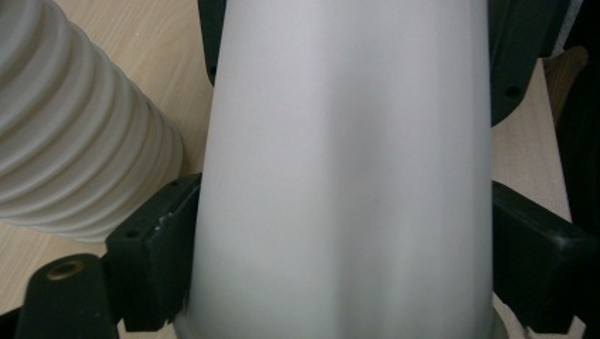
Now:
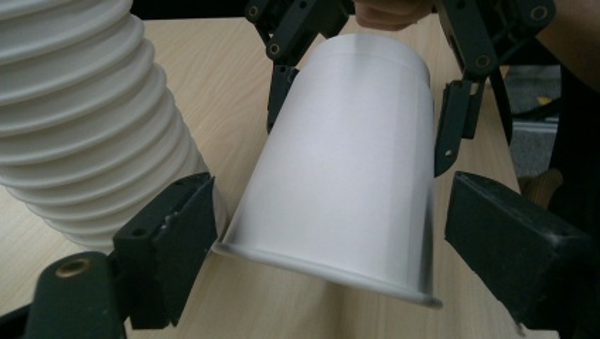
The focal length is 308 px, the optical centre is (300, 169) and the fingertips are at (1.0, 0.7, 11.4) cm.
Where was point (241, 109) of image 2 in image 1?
[186, 3]
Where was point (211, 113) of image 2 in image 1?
[149, 14]
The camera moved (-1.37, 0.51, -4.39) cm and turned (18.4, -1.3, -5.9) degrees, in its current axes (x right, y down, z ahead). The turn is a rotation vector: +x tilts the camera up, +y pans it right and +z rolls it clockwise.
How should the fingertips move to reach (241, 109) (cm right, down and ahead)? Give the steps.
Match in image 1: (186, 3)
Lens distortion: small
Corrected for the turn = (186, 3) rotated by (-18.4, 1.3, 5.9) degrees = (217, 107)
Parallax in x = 217 - 241 = -24 px
Pixels from centre = 217 - 300 = -83 px
Depth = (focal length * move right - pixels from centre * move ahead) / parallax = (308 * (-1.37) - (-83) * (-4.39)) / (-24) = (-421.96 - 364.37) / (-24) = -786.33 / (-24) = 32.8 cm
Right of the camera = (x - centre x) * depth / focal length = (241 - 300) * 32.8 / 308 = -6.3 cm
Down from the camera = (y - centre y) * depth / focal length = (109 - 169) * 32.8 / 308 = -6.4 cm
Offset = (right, down, depth) - fingertips = (-6.3, -6.4, 32.8) - (1.0, 0.7, 11.4) = (-7.3, -7.1, 21.4) cm
Would closing now pinch that exact spot? no
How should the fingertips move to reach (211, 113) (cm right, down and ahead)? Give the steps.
Match in image 1: (149, 14)
Lens distortion: small
Corrected for the turn = (149, 14) rotated by (-18.4, 1.3, 5.9) degrees = (183, 113)
Parallax in x = 183 - 211 = -28 px
Pixels from centre = 183 - 300 = -117 px
Depth = (focal length * move right - pixels from centre * move ahead) / parallax = (308 * (-1.37) - (-117) * (-4.39)) / (-28) = (-421.96 - 513.63) / (-28) = -935.59 / (-28) = 33.4 cm
Right of the camera = (x - centre x) * depth / focal length = (211 - 300) * 33.4 / 308 = -9.7 cm
Down from the camera = (y - centre y) * depth / focal length = (113 - 169) * 33.4 / 308 = -6.1 cm
Offset = (right, down, depth) - fingertips = (-9.7, -6.1, 33.4) - (1.0, 0.7, 11.4) = (-10.7, -6.8, 22.0) cm
Would closing now pinch that exact spot? no
